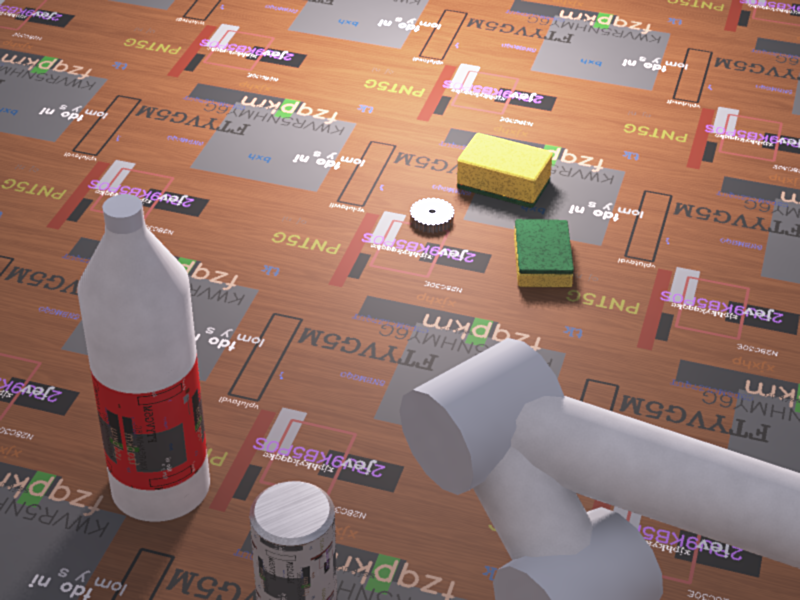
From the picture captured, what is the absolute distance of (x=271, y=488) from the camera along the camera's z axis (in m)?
1.184

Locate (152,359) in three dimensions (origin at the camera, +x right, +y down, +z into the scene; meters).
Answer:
(-0.197, 0.047, 1.197)

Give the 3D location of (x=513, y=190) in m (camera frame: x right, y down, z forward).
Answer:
(0.125, -0.121, 1.664)

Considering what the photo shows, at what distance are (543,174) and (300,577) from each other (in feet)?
2.156

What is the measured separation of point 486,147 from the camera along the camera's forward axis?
169.0 cm

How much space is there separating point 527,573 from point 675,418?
422 mm

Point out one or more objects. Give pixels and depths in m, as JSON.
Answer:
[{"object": "can", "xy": [294, 543], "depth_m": 1.146}, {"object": "bottle", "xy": [144, 368], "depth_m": 1.201}]

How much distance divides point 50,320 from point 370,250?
1.120ft

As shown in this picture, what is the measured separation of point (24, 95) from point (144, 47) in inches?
6.85

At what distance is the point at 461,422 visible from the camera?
3.410ft

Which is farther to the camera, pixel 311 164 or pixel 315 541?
pixel 311 164

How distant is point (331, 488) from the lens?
1349mm

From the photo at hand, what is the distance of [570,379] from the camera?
146.0 cm

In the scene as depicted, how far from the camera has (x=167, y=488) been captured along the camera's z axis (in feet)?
4.244

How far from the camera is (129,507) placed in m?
1.314

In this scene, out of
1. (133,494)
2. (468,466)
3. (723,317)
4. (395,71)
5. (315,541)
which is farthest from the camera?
(395,71)

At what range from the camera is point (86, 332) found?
1.203 metres

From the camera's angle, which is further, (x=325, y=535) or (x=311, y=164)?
(x=311, y=164)
